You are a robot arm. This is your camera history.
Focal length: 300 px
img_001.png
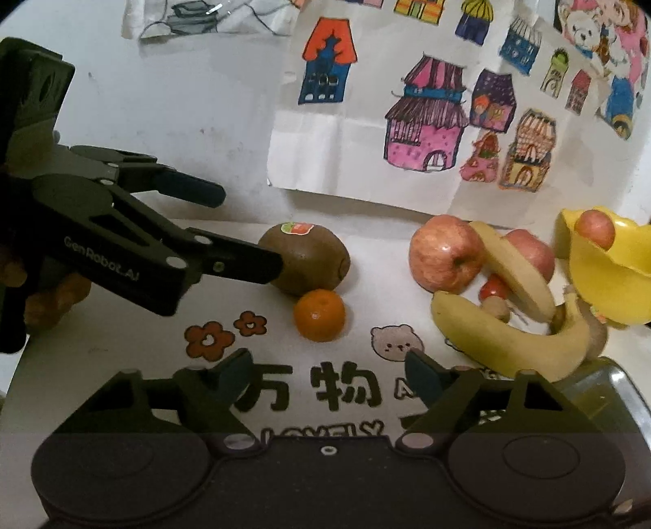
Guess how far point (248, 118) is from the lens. 22.3 cm
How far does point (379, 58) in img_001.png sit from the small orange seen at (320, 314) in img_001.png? 21.0 cm
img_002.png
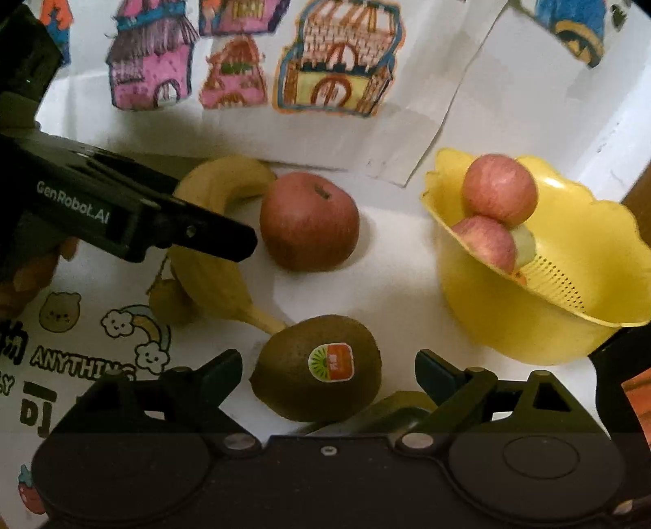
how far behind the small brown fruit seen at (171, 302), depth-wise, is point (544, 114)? 4.9 cm
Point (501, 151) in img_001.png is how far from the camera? 26.0 cm
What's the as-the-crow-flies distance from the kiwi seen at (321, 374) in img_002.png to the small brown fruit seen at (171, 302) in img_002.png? 9.6 cm
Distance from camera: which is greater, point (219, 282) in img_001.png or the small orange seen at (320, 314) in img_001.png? point (219, 282) in img_001.png
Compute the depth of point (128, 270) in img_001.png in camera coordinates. 8.1 cm
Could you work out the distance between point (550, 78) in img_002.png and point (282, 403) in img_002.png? 33.7 cm
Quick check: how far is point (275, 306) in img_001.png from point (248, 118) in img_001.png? 15.7 cm
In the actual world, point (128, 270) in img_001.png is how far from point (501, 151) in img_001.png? 32.9 cm
